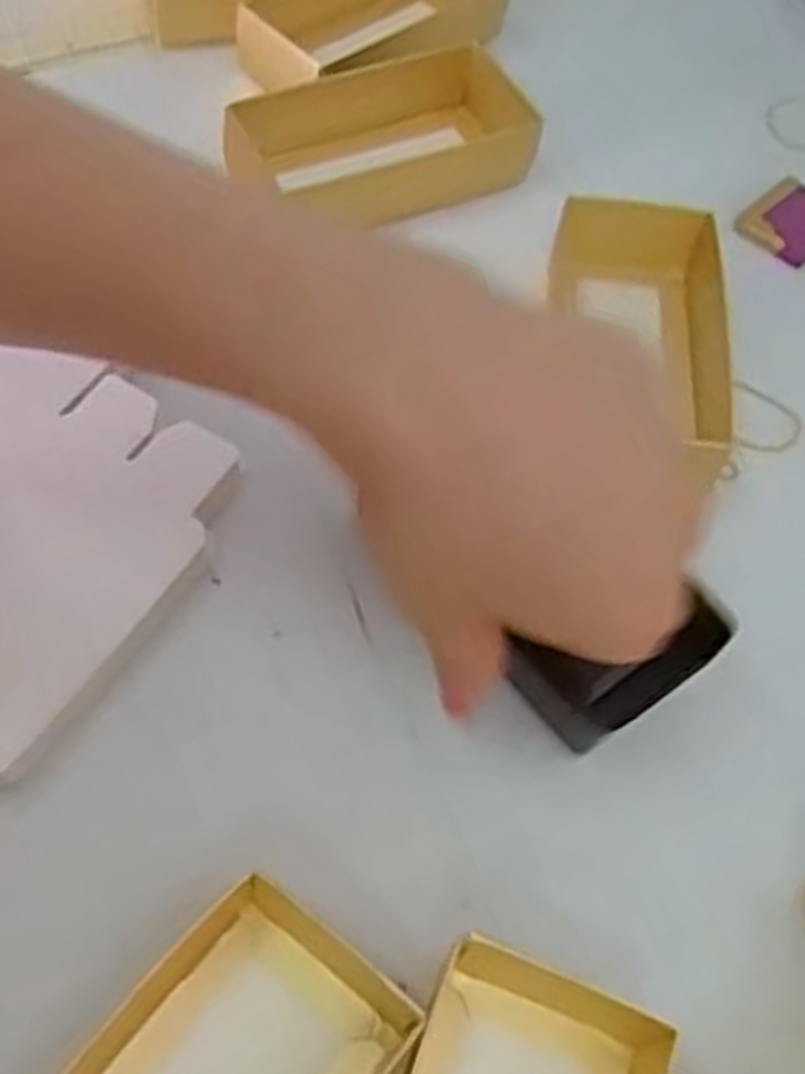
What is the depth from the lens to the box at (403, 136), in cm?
44.0
